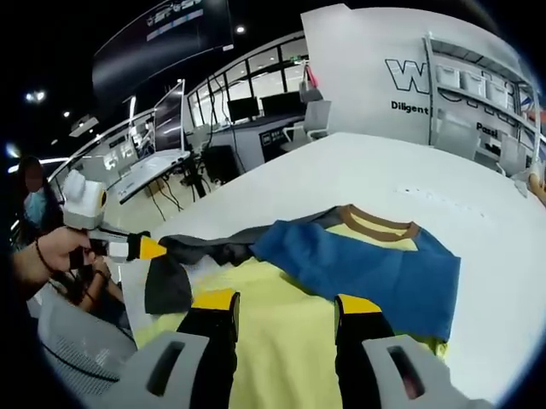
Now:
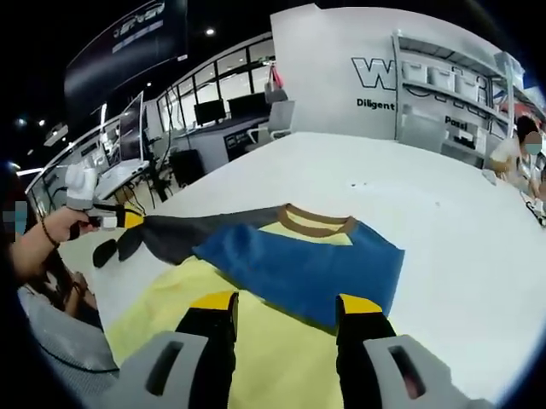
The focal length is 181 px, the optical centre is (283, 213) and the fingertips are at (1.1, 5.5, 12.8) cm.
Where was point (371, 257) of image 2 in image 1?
[435, 265]
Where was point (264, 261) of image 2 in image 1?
[336, 264]
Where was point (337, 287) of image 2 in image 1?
[404, 295]
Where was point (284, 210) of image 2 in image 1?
[348, 211]
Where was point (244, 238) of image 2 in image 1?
[311, 238]
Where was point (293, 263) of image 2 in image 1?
[363, 268]
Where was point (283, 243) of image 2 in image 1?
[353, 246]
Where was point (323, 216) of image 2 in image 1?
[386, 220]
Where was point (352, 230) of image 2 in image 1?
[416, 236]
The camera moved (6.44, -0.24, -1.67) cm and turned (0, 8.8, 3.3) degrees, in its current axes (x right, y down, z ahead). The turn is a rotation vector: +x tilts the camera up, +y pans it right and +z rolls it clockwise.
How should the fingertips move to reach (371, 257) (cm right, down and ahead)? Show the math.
In image 1: (435, 265)
Lens distortion: too large to triangulate
Depth by eye: about 23.3 cm
Right of the camera: about 12.8 cm
Down from the camera: about 6.4 cm
Offset = (right, down, depth) - fingertips = (12.8, 6.4, 23.3) - (1.1, 5.5, 12.8) = (11.7, 0.9, 10.5) cm
Would closing now pinch that exact spot? no
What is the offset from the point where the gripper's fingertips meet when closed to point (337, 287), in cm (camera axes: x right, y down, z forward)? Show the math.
In image 1: (404, 295)
Lens distortion: too large to triangulate
Depth by eye: about 20.3 cm
Right of the camera: about 6.7 cm
Down from the camera: about 9.2 cm
Offset = (right, down, depth) - fingertips = (6.7, 9.2, 20.3) - (1.1, 5.5, 12.8) = (5.6, 3.7, 7.5) cm
Would closing now pinch that exact spot? no
